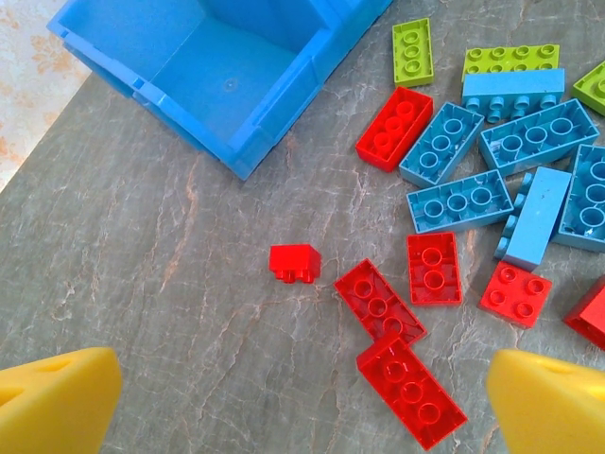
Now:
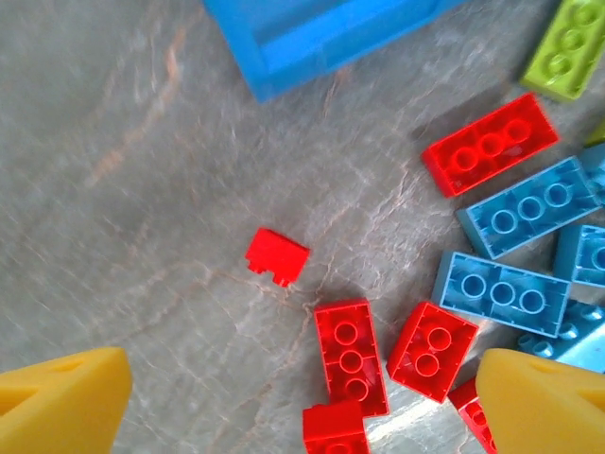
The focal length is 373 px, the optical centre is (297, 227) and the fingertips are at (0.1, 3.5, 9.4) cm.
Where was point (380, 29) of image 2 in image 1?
[291, 104]
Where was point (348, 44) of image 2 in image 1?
[277, 120]
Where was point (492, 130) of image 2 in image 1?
[389, 116]
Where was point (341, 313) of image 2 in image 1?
[352, 275]
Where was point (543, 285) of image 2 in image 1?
[481, 181]
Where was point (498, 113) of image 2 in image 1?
[387, 106]
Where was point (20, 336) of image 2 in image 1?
[143, 426]
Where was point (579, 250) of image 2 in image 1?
[490, 149]
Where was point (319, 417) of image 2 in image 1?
[367, 352]
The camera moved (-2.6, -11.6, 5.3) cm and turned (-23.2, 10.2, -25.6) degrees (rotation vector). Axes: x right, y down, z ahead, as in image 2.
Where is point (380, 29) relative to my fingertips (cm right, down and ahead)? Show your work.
Match in image 1: (291, 104)
Lens distortion: small
With the camera's turn undone = (291, 104) rotated by (23.2, -10.2, 25.6) degrees = (323, -102)
Shift in y = -102 - 29 = -131 px
Pixels from centre = -102 - 227 = -329 px
Depth = (focal length * move down - pixels from centre * move ahead) / shift = (373 * (-11.6) - (-329) * 5.3) / (-131) = (-4326.8 - (-1743.7)) / (-131) = -2583.1 / (-131) = 19.7 cm
Right of the camera = (x - centre x) * depth / focal length = (380 - 297) * 19.7 / 373 = 4.4 cm
Down from the camera = (y - centre y) * depth / focal length = (29 - 227) * 19.7 / 373 = -10.5 cm
Offset = (right, down, depth) - fingertips = (4.4, -10.5, 19.7) - (0.1, 3.5, 9.4) = (4.3, -14.0, 10.3) cm
If I closed now, would that point be between the fingertips? no
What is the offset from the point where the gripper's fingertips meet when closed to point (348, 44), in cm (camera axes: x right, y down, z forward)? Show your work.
Match in image 1: (277, 120)
Lens distortion: small
With the camera's turn undone = (277, 120) rotated by (23.2, -10.2, 25.6) degrees = (299, -90)
Shift in y = -90 - 44 = -134 px
Pixels from centre = -90 - 227 = -317 px
Depth = (focal length * move down - pixels from centre * move ahead) / shift = (373 * (-11.6) - (-317) * 5.3) / (-134) = (-4326.8 - (-1680.1)) / (-134) = -2646.7 / (-134) = 19.8 cm
Right of the camera = (x - centre x) * depth / focal length = (348 - 297) * 19.8 / 373 = 2.7 cm
Down from the camera = (y - centre y) * depth / focal length = (44 - 227) * 19.8 / 373 = -9.7 cm
Offset = (right, down, depth) - fingertips = (2.7, -9.7, 19.8) - (0.1, 3.5, 9.4) = (2.6, -13.2, 10.4) cm
If I closed now, would that point be between the fingertips? no
